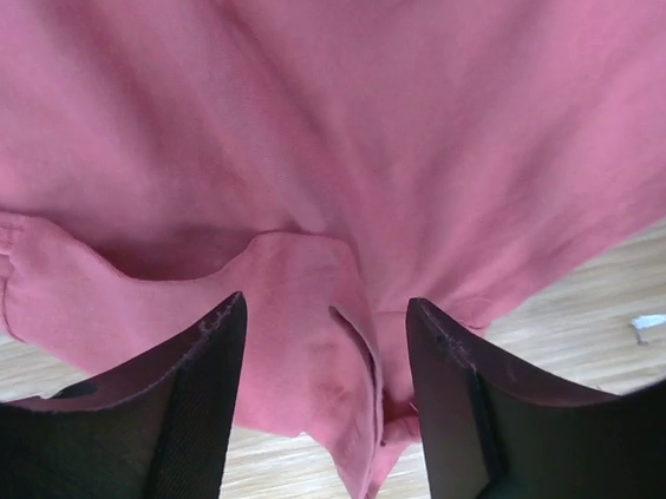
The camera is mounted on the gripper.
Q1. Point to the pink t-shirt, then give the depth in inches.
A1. (314,142), 6.3 inches

